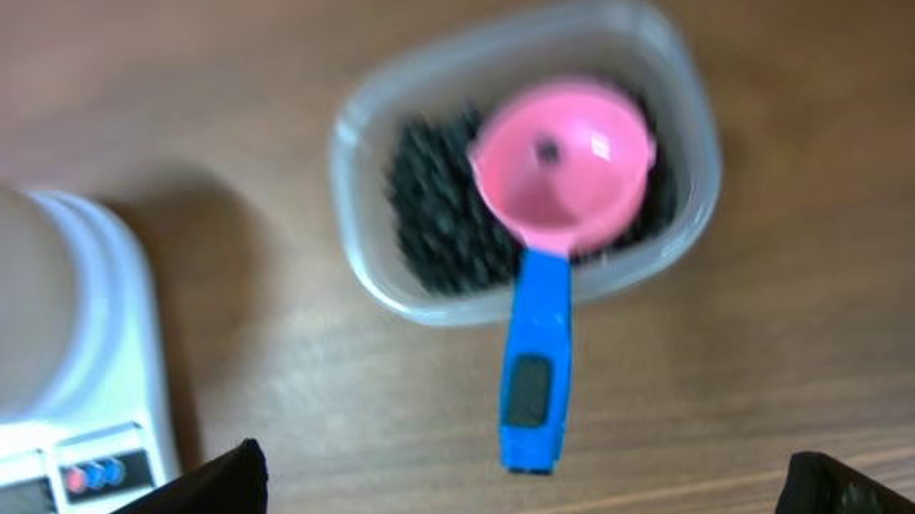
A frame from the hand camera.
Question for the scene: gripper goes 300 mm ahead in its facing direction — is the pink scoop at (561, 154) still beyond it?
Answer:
no
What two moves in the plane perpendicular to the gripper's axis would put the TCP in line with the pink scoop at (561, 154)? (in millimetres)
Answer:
Translate 13 mm right and 15 mm up.
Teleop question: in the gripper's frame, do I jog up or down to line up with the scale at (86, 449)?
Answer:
Move down.
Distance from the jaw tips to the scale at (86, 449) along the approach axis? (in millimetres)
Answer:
Looks like 178 mm.
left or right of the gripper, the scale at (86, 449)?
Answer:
Should be left.
